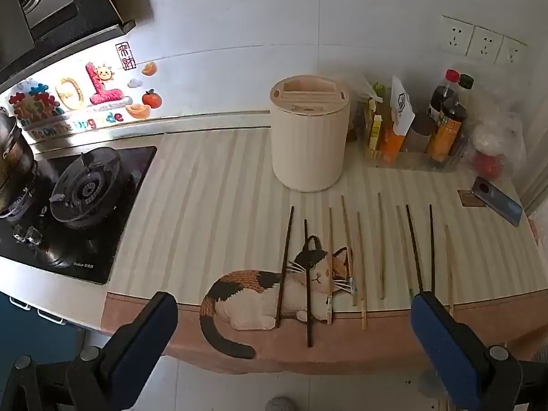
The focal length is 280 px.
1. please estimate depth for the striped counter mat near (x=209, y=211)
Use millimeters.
565 mm
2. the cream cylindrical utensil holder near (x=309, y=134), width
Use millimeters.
139 mm
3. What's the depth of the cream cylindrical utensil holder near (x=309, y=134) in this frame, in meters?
0.455 m
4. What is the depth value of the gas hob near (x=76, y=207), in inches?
21.0 in
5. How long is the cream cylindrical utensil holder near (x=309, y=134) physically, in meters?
0.236 m
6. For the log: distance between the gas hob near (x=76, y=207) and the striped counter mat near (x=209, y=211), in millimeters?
359 mm
